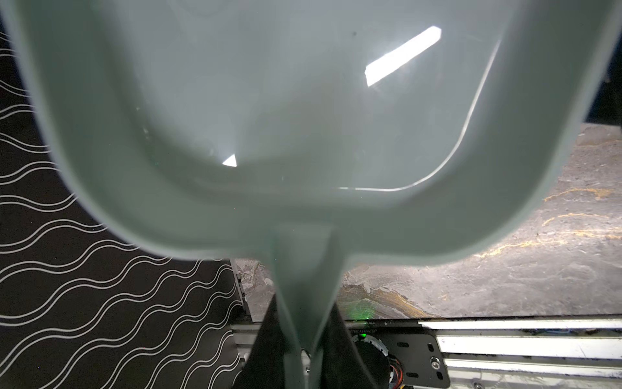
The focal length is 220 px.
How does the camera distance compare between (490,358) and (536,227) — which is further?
(490,358)

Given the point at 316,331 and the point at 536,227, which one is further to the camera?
the point at 536,227

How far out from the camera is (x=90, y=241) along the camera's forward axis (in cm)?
32.9

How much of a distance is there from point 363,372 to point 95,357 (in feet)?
1.403

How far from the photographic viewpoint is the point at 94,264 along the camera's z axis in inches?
12.87

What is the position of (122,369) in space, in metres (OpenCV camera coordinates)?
(-0.270, 0.256, 0.320)

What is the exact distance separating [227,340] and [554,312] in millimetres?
530

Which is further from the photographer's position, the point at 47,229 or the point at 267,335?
the point at 47,229

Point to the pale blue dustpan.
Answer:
(269,118)

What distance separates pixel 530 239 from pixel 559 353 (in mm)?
119

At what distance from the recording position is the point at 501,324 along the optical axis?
10.29 inches

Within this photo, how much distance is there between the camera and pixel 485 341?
0.883 ft

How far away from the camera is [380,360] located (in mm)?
306

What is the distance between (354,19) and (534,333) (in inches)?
14.77

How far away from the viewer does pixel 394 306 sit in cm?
31.9

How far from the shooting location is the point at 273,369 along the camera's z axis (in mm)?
62

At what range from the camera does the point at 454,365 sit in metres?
0.288

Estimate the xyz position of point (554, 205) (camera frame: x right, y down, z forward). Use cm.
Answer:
(26.4, 2.2, 23.1)
